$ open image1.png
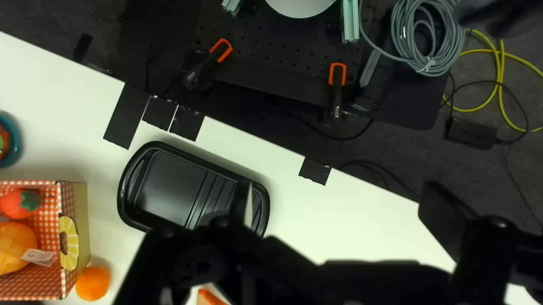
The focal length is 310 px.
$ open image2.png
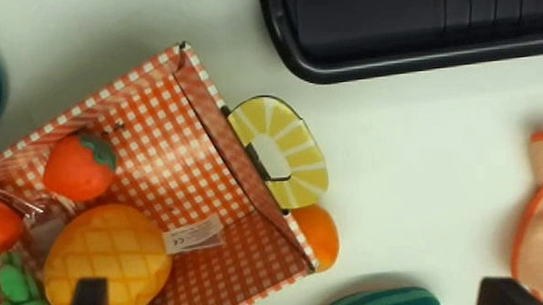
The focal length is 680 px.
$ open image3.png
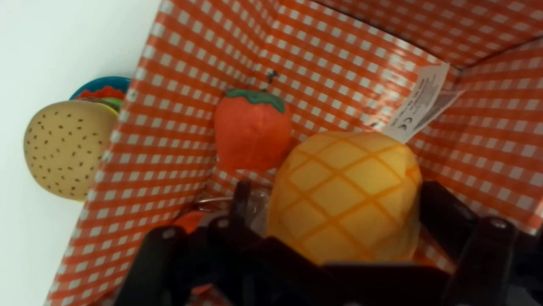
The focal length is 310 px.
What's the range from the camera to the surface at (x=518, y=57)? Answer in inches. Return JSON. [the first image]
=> {"answer_in": 52.0}
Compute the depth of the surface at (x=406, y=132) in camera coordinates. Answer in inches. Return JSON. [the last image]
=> {"answer_in": 8.1}
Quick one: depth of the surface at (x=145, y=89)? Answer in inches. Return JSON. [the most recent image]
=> {"answer_in": 5.5}
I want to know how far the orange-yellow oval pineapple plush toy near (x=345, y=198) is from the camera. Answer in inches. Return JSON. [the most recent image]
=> {"answer_in": 5.5}
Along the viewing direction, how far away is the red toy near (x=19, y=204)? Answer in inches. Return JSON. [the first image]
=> {"answer_in": 20.0}
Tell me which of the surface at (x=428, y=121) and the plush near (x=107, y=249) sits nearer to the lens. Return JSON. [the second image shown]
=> {"answer": "plush near (x=107, y=249)"}
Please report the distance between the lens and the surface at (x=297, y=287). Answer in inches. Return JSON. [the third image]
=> {"answer_in": 3.1}
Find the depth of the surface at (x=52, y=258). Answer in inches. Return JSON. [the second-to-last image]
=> {"answer_in": 18.3}
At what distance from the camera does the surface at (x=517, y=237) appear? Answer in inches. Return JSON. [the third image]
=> {"answer_in": 4.4}
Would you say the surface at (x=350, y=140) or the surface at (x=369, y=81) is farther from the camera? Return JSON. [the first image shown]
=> {"answer": "surface at (x=350, y=140)"}
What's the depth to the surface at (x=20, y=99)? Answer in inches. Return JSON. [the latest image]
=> {"answer_in": 10.4}
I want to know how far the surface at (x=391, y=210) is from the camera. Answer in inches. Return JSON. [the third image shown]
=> {"answer_in": 5.4}
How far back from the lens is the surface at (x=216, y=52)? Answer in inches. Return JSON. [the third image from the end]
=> {"answer_in": 21.5}
